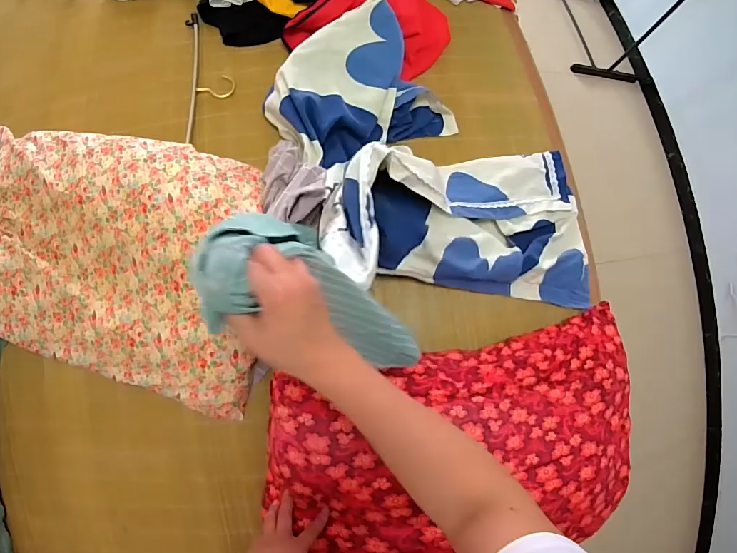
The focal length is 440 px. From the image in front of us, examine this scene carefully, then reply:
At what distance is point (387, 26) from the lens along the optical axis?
691mm

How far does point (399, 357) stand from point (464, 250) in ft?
0.821

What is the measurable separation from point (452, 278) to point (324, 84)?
15.41 inches

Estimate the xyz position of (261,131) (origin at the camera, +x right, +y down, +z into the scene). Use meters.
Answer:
(-0.192, -0.262, 0.749)

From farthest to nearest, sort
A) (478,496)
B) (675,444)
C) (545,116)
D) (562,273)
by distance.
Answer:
1. (675,444)
2. (545,116)
3. (562,273)
4. (478,496)

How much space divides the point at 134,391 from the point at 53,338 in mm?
162

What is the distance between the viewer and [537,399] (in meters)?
0.624

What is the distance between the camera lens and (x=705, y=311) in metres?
1.482

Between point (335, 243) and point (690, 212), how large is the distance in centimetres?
176.5

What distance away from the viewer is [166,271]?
0.579 m

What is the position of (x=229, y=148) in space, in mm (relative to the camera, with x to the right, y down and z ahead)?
(-246, -228, 731)

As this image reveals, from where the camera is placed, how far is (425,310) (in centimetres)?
74.8

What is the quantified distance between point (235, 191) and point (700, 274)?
1.858 metres

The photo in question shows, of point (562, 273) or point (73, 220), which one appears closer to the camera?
point (73, 220)

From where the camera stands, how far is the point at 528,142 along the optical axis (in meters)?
0.827

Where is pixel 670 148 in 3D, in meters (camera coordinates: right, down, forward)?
(1.375, -0.557, 1.577)

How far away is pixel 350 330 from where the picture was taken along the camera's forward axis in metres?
0.497

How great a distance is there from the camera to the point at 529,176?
79.2 centimetres

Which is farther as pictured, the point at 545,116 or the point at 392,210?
the point at 545,116

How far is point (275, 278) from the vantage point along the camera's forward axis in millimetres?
361

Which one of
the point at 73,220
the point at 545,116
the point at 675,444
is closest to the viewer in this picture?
the point at 73,220

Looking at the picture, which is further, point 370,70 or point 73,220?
point 370,70

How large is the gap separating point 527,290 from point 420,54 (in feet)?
1.636
